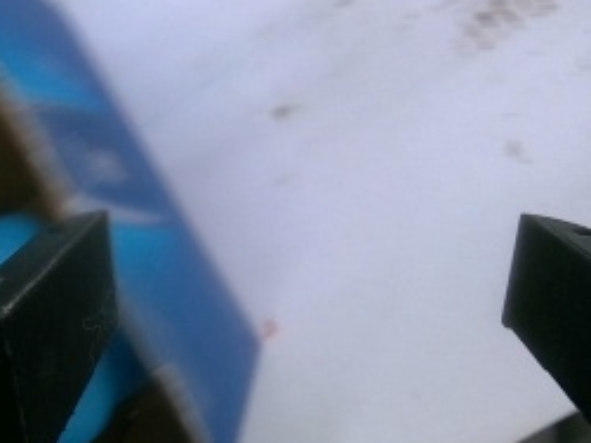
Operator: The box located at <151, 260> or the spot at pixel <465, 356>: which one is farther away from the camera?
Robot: My answer is the spot at pixel <465, 356>.
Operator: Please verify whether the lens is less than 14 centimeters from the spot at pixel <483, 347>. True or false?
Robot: False
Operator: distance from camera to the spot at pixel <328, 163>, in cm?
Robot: About 31.6 centimeters.
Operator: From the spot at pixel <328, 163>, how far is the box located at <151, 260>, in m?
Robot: About 0.144 meters apart.
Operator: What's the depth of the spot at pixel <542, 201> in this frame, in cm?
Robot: Somewhere near 32.0 centimeters.
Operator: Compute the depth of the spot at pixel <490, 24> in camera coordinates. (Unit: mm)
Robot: About 313 millimeters from the camera.
